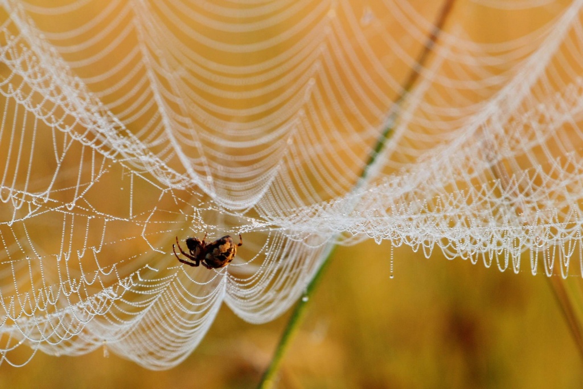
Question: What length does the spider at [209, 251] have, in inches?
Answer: 0.6 in

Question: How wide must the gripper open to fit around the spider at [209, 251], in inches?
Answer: 0.3 in

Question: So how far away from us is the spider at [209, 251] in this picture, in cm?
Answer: 16.5 cm

